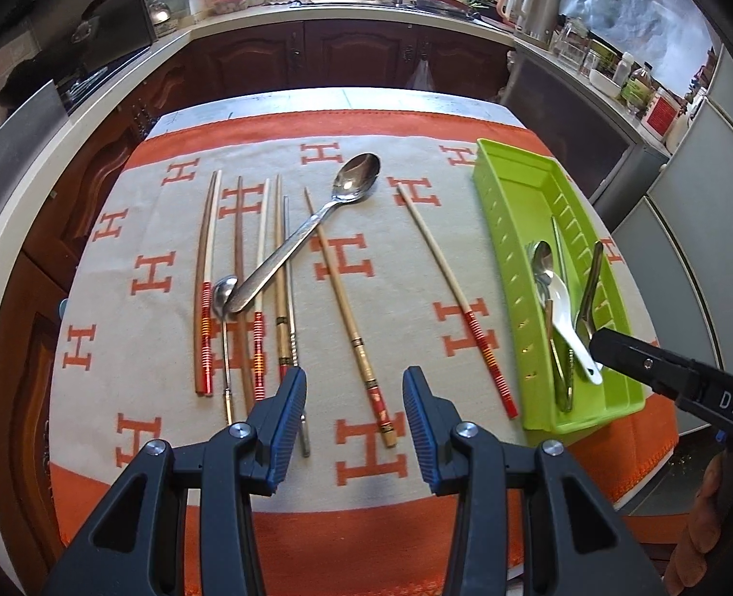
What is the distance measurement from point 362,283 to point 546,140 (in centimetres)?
89.7

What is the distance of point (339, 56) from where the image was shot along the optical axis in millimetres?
708

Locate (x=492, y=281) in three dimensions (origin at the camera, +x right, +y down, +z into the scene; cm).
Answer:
(11.0, -1.4, 24.6)

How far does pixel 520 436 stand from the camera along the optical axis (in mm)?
183

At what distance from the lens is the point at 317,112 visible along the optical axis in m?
0.357

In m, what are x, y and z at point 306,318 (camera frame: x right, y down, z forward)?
(-0.043, 0.015, 0.213)

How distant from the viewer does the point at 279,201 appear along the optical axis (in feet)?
0.859

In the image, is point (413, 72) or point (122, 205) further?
point (413, 72)

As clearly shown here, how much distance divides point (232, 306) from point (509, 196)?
30.7 centimetres

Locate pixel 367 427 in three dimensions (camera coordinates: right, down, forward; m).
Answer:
(0.001, 0.084, 0.181)

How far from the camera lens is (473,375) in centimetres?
20.4

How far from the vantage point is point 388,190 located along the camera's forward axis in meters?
0.286

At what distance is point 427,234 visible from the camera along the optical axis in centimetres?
25.8

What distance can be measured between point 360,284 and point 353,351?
0.055 m

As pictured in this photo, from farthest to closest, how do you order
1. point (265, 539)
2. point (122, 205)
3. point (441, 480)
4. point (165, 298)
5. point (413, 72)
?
point (413, 72)
point (122, 205)
point (165, 298)
point (265, 539)
point (441, 480)

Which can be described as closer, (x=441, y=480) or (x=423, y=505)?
(x=441, y=480)

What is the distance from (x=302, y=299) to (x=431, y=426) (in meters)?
0.158

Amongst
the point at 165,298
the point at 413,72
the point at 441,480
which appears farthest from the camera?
the point at 413,72

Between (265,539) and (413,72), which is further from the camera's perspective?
(413,72)

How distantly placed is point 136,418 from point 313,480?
140 millimetres

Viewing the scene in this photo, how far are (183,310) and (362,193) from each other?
0.617 feet

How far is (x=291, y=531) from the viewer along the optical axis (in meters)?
0.141

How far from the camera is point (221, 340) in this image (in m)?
0.198
